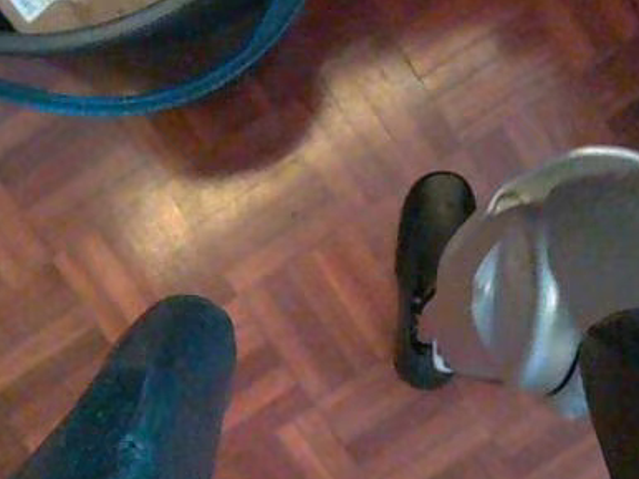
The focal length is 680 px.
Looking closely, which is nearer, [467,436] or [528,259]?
[528,259]

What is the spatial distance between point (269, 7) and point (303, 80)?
15.7 centimetres

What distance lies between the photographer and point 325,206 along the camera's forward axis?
2.027ft

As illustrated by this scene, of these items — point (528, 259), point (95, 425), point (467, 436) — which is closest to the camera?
point (95, 425)

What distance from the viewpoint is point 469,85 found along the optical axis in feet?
2.02

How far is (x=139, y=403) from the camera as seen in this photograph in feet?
0.22

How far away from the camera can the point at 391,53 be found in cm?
61.7

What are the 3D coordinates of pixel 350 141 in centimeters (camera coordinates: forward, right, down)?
(61.8, 2.8, -8.8)

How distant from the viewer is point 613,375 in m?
0.09

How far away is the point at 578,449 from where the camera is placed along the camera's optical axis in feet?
1.98

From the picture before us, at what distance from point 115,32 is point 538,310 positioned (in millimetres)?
242

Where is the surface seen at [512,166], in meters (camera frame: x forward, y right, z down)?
(0.611, 0.177, -0.067)

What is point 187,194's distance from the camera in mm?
623

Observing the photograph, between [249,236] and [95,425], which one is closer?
[95,425]

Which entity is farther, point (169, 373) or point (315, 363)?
point (315, 363)

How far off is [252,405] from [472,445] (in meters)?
0.21

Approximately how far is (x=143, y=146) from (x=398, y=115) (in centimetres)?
23.3

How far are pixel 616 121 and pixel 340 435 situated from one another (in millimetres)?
389

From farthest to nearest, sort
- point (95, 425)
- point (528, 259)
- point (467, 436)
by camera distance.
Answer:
point (467, 436) → point (528, 259) → point (95, 425)

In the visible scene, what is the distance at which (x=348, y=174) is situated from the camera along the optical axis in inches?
24.30

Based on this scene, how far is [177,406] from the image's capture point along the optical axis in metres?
0.07

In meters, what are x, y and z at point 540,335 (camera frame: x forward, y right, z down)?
(0.242, 0.082, 0.036)

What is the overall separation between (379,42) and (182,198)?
0.23 m
